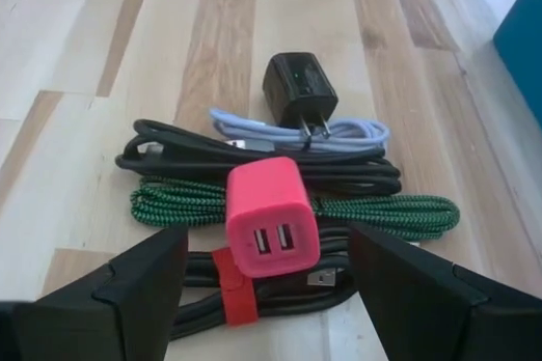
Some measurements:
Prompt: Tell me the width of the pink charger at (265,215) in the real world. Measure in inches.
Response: 1.3

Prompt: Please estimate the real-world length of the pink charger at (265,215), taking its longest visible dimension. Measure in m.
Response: 0.049

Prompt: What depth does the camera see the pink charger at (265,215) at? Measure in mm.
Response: 122

